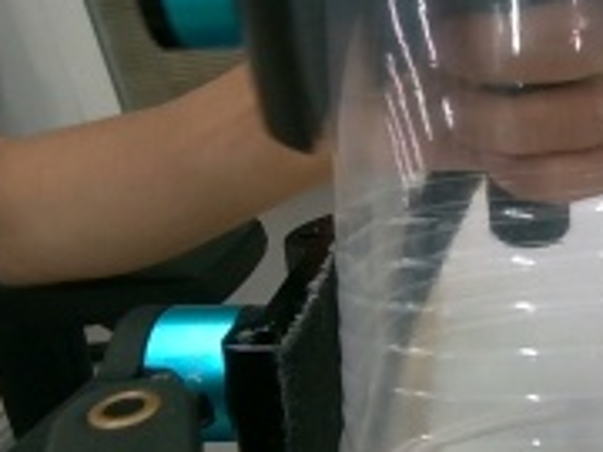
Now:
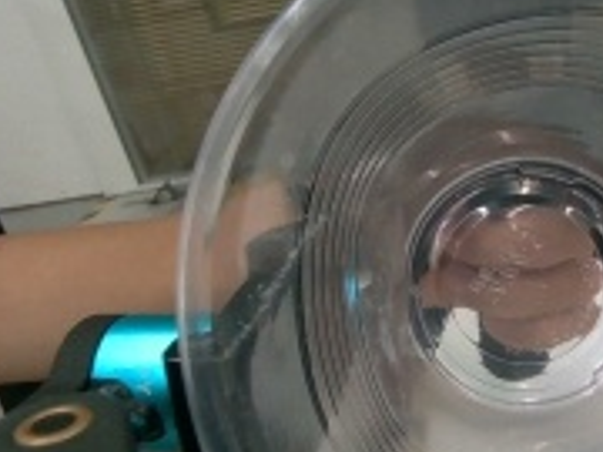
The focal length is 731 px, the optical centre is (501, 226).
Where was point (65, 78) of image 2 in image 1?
[73, 57]
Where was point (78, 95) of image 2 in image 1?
[86, 75]
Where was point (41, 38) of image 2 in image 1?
[51, 16]
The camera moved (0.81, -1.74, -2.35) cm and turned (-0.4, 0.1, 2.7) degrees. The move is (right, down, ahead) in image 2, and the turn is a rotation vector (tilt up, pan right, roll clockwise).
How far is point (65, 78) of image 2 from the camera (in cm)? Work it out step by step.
Match in image 1: (73, 57)
Lens distortion: small
Without the rotation = (73, 57) rotated by (0.4, -0.1, -2.7) degrees = (63, 72)
Parallax in y = 72 - 78 = -6 px, too small to triangulate
Depth by eye ~ 254.2 cm
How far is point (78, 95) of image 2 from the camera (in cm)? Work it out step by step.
Match in image 1: (86, 75)
Lens distortion: small
Without the rotation = (86, 75) rotated by (0.4, -0.1, -2.7) degrees = (77, 89)
Parallax in y = 89 - 95 = -6 px, too small to triangulate
Depth by eye ~ 257.3 cm
